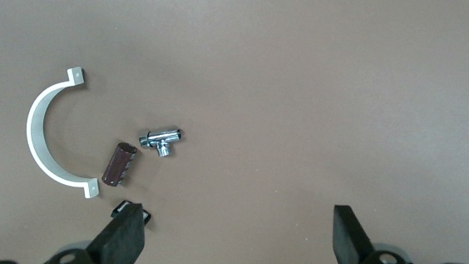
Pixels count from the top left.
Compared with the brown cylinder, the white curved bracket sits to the left in the photo.
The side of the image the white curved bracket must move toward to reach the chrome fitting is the right.
